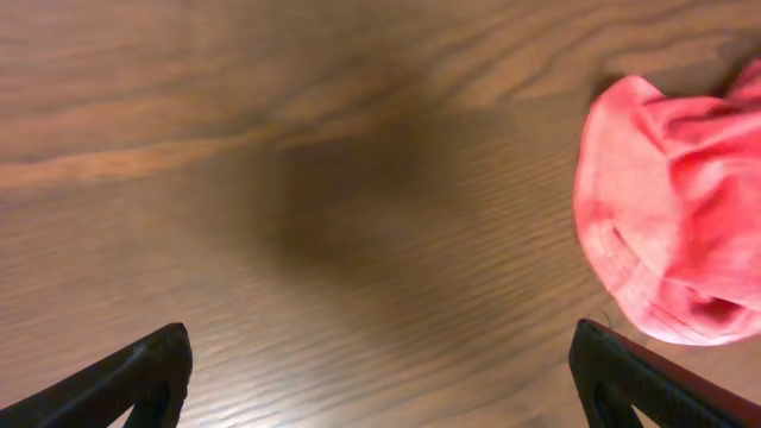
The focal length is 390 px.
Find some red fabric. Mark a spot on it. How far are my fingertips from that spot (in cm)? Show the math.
Where the fingertips would meet: at (376, 354), depth: about 9.5 cm
Red fabric: at (667, 197), depth: about 24.6 cm
Forward = object depth - fingertip depth = 24.6 - 9.5 = 15.1 cm
Right of the fingertips: about 18.7 cm
Down from the fingertips: about -4.4 cm
Total distance = sqrt(forward^2 + right^2 + down^2) = sqrt(15.1^2 + 18.7^2 + (-4.4)^2) = 24.4 cm
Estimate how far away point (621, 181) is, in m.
0.24
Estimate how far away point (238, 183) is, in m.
0.21
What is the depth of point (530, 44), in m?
0.26
